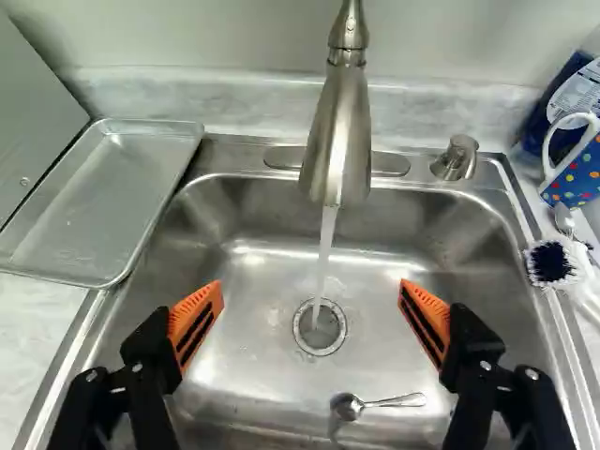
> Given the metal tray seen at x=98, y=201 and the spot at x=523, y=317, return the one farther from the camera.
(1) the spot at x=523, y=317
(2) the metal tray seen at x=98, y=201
(2)
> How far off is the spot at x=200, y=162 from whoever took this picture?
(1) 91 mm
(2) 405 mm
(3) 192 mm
(2)
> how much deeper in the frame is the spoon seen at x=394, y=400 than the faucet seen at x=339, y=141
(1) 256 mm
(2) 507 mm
(1)
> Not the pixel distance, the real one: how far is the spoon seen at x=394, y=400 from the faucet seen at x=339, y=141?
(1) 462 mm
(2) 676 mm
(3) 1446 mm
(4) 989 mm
(1)
